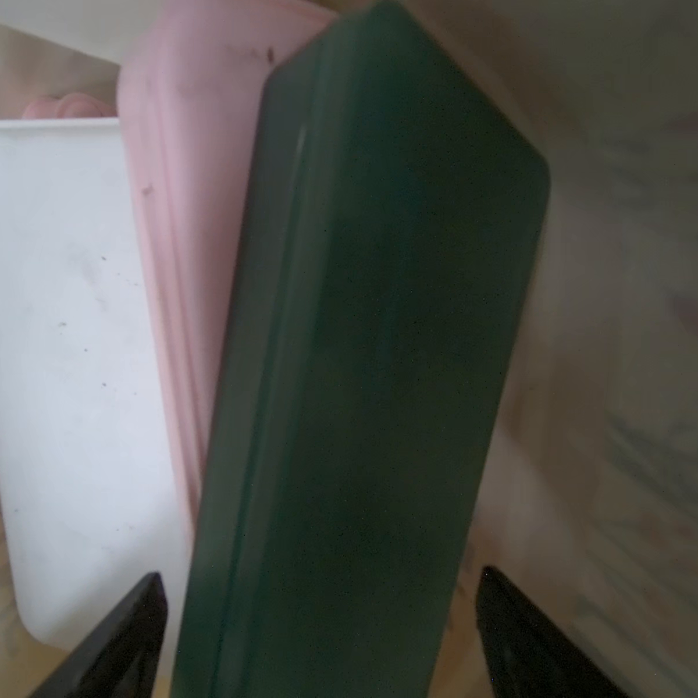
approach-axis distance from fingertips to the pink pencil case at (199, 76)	1.1 inches.
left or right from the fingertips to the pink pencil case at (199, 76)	Left.
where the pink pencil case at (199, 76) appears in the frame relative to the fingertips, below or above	Above.
